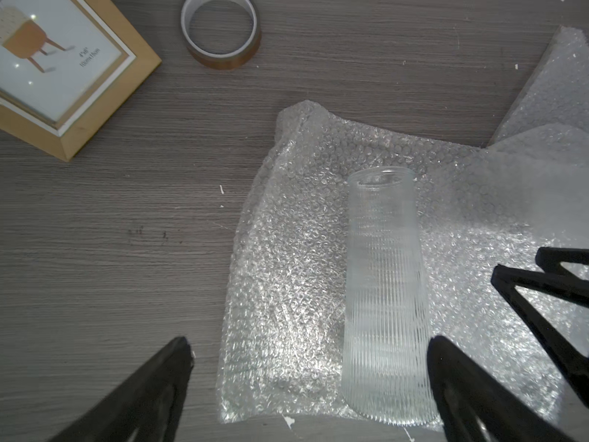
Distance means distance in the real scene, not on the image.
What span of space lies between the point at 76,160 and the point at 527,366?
0.534m

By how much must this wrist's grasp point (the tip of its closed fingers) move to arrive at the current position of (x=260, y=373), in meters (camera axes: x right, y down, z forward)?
(-0.038, 0.098, 0.163)

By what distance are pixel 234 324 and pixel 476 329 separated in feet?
0.874

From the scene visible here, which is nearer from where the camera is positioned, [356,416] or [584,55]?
[356,416]

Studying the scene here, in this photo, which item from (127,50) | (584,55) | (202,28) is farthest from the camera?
(584,55)

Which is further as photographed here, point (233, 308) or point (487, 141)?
point (487, 141)

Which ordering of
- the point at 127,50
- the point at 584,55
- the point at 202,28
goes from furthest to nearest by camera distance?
the point at 584,55 → the point at 202,28 → the point at 127,50

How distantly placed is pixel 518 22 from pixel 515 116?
0.129 metres

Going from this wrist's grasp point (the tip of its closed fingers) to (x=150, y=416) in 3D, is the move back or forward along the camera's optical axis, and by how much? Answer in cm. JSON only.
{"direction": "back", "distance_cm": 2.1}

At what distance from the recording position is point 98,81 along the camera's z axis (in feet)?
0.798

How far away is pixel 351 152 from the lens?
281mm

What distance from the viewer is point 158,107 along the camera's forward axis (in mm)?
272

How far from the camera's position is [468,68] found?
0.300m

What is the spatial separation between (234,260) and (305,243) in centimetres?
7.7

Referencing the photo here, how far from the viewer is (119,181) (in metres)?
0.264

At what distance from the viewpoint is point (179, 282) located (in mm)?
263

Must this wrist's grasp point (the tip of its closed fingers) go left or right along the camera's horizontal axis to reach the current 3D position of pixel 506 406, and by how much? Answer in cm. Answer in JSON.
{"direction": "right", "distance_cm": 5.0}

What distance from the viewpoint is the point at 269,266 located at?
26.4cm

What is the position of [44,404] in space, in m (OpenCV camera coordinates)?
(-0.236, 0.162, 0.250)

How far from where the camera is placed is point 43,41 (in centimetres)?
20.8

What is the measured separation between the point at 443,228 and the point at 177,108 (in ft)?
1.067

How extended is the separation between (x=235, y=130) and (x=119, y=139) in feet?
0.394

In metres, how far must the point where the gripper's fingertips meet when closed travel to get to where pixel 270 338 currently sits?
0.179

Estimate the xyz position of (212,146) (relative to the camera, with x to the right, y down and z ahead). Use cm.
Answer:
(-9.1, -7.8, 27.6)

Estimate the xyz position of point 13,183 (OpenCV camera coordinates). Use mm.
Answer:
(-281, -36, 258)

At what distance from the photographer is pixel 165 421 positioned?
0.084 metres
